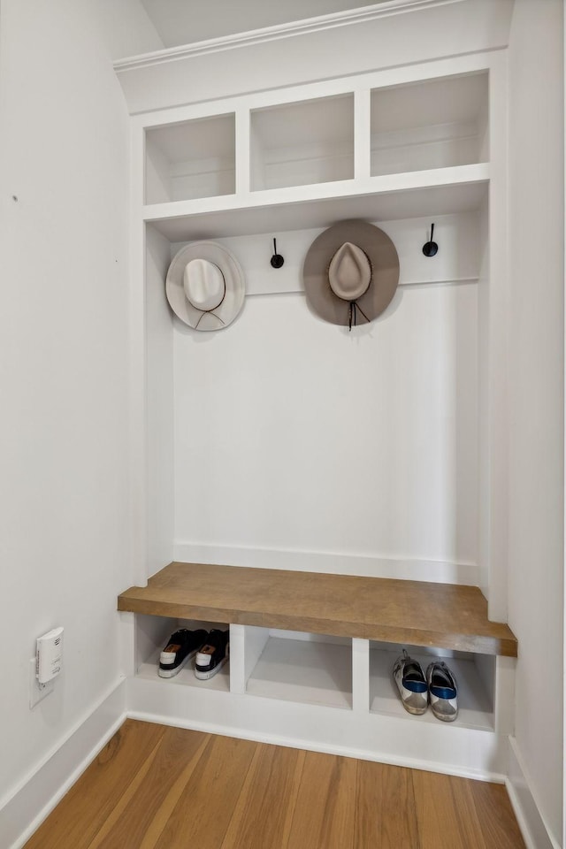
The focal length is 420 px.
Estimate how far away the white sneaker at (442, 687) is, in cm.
136.4
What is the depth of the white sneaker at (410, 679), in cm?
140.7
